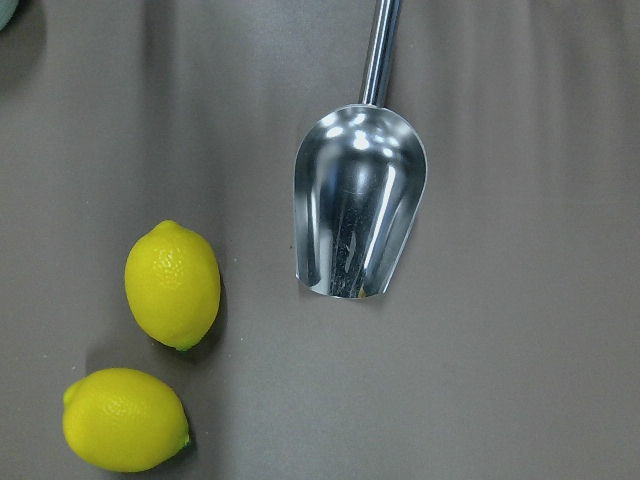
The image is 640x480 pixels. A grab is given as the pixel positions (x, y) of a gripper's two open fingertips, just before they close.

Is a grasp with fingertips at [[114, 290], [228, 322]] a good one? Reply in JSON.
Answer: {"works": true}

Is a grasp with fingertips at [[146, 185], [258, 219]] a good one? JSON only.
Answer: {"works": false, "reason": "misses"}

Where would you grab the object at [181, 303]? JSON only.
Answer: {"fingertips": [[120, 296], [232, 272]]}

